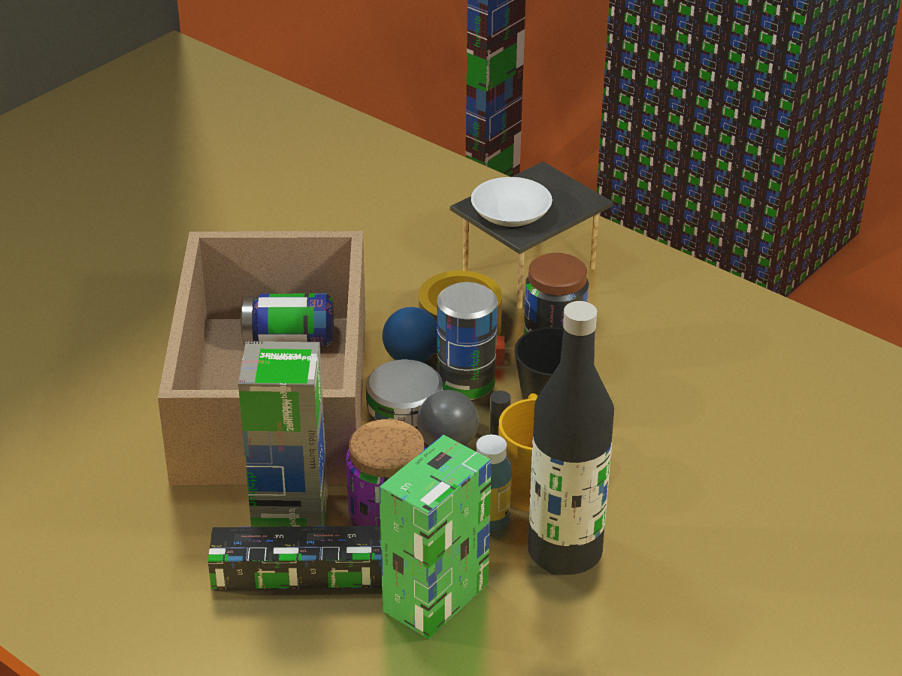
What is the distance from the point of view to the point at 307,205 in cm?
224.7

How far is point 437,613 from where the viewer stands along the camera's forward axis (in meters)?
1.643

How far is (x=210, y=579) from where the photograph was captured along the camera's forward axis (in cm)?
169.1

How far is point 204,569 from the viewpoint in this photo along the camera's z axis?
5.651 ft

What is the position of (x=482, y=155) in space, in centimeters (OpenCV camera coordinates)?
(6.4, -36.3, 343.3)

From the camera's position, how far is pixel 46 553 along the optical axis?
1740mm

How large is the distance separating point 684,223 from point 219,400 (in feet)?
5.741

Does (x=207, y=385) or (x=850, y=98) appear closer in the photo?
(x=207, y=385)

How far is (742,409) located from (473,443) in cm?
30.7

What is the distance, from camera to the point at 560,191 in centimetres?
209.7

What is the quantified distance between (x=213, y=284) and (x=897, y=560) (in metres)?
0.830

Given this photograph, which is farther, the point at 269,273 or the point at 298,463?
the point at 269,273

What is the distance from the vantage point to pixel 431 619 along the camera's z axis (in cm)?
163.8

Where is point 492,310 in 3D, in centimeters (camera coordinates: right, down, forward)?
(4.5, -3.0, 187.0)

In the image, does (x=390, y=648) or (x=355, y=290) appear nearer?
(x=390, y=648)

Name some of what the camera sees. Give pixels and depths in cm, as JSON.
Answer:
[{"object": "can", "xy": [401, 390], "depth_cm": 189.2}, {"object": "box", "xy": [283, 433], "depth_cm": 167.0}]

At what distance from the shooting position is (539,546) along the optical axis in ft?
5.621

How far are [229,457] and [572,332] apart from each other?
43.4cm
